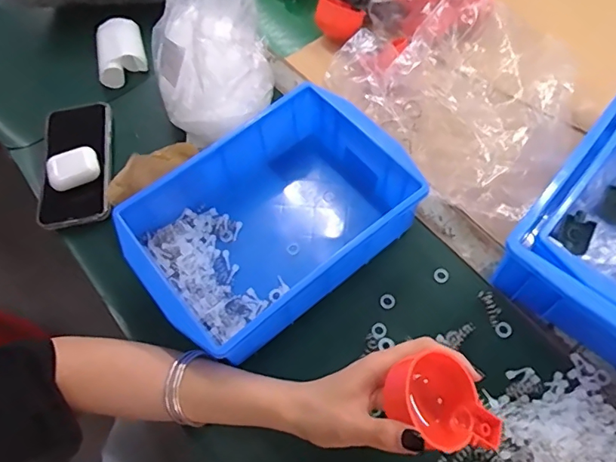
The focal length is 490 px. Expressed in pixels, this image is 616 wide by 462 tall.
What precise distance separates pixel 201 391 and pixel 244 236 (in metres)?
0.167

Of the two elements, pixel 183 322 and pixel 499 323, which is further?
pixel 499 323

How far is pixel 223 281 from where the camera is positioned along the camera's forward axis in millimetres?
471

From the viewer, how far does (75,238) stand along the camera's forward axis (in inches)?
20.08

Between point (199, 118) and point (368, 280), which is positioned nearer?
point (368, 280)

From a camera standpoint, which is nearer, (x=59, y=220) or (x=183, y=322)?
(x=183, y=322)

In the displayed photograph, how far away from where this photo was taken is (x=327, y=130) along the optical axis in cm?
52.1

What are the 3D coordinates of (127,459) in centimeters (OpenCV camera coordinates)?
(-20.5, 26.0, 55.4)

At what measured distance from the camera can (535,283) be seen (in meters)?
0.413

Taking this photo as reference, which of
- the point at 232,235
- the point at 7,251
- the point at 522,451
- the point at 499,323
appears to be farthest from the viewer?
the point at 7,251

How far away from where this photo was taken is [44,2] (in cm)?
63.8

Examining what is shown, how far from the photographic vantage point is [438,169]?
49.9cm

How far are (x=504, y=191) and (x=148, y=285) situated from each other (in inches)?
14.17

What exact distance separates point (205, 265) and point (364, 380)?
0.204 metres

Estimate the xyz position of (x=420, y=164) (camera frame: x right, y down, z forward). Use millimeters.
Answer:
(117, -70, 509)

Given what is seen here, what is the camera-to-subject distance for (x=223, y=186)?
514 mm

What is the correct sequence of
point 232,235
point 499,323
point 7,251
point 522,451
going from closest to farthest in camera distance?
point 522,451
point 499,323
point 232,235
point 7,251

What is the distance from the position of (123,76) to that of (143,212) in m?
0.242

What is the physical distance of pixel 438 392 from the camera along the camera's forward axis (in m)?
0.342

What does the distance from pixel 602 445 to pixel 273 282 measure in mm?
303

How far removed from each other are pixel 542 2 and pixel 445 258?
437mm

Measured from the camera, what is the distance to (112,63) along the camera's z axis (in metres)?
0.586

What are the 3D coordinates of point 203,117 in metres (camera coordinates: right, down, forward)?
(-0.113, -0.123, 0.525)
